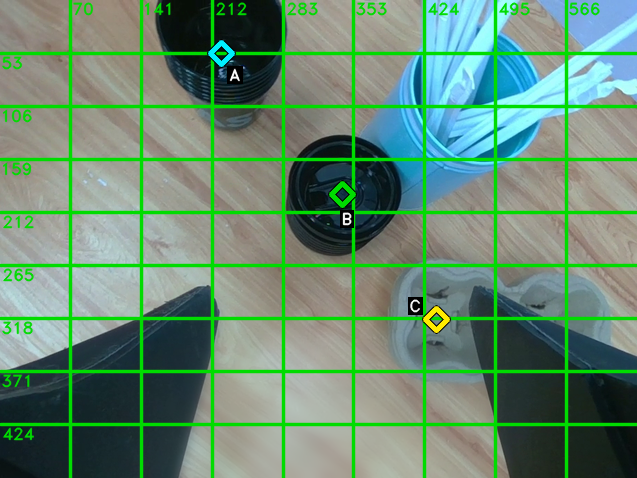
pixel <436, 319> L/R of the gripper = right
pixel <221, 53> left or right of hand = left
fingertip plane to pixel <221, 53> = 28 cm
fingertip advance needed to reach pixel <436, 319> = 14 cm
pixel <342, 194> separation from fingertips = 23 cm
